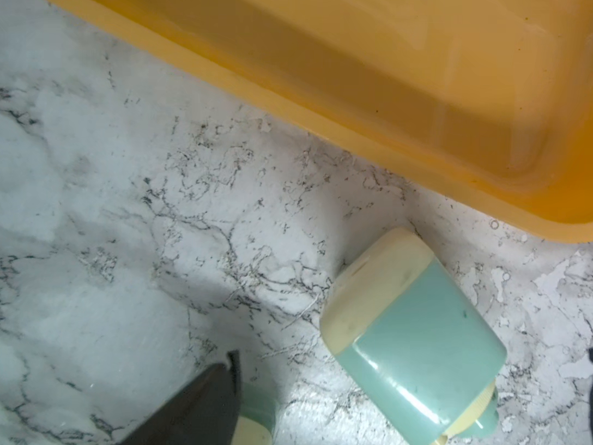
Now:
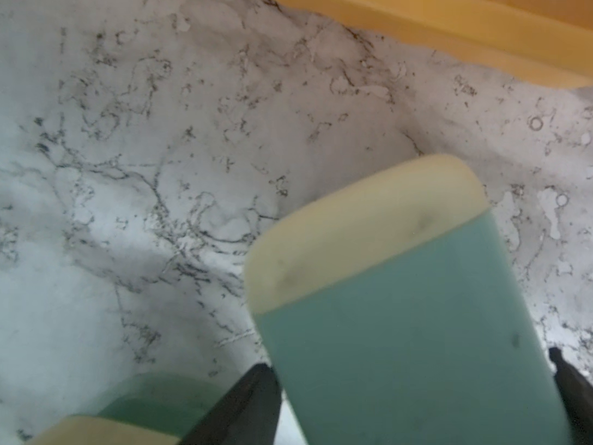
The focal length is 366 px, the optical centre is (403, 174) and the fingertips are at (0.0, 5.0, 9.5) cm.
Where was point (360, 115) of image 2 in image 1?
[381, 205]
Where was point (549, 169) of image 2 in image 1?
[500, 255]
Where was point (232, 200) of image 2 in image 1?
[285, 253]
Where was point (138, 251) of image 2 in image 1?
[209, 283]
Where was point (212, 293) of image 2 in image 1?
[261, 319]
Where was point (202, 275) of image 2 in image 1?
[255, 305]
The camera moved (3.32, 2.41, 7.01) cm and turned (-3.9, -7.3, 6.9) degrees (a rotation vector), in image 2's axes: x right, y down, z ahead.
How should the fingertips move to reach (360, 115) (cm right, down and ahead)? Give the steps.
In image 1: (381, 205)
Lens distortion: small
Corrected for the turn = (381, 205) rotated by (3.9, 7.3, -6.9) degrees = (430, 180)
Parallax in x = 430 - 360 = 70 px
Pixels from centre = 430 - 403 = 27 px
Depth = (focal length · move right - pixels from centre · move ahead) / parallax = (366 · 3.32 - 27 · 7.01) / 70 = (1215.12 - 189.27) / 70 = 1025.85 / 70 = 14.7 cm
Right of the camera ≈ -1.7 cm
Down from the camera ≈ -2.2 cm
From the fingertips = (right, down, depth) - fingertips = (-1.7, -2.2, 14.7) - (0.0, 5.0, 9.5) = (-1.7, -7.2, 5.2) cm
Between the fingers? no
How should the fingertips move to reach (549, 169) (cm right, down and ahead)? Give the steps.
In image 1: (500, 255)
Lens distortion: small, but non-square pixels can throw off triangulation
Depth by eye ≈ 14.6 cm
Right of the camera = (x - centre x) · depth / focal length = (549 - 403) · 14.6 / 366 = 5.8 cm
Down from the camera = (y - centre y) · depth / focal length = (169 - 174) · 14.6 / 366 = -0.2 cm
From the fingertips = (right, down, depth) - fingertips = (5.8, -0.2, 14.6) - (0.0, 5.0, 9.5) = (5.8, -5.2, 5.1) cm
Between the fingers? no
